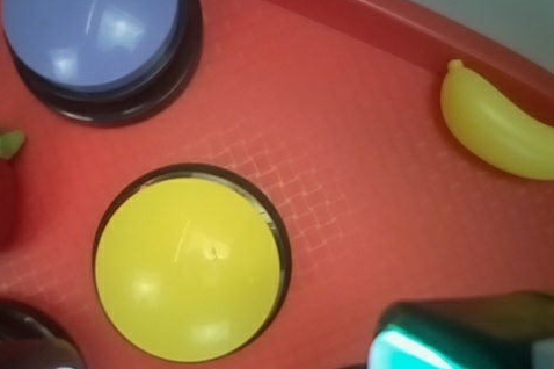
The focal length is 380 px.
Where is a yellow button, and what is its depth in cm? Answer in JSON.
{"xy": [189, 267], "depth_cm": 13.9}
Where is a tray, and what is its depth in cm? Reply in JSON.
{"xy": [311, 99], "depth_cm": 17.7}
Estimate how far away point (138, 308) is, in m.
0.140
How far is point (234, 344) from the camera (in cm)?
14.3
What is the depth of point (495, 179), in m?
0.181
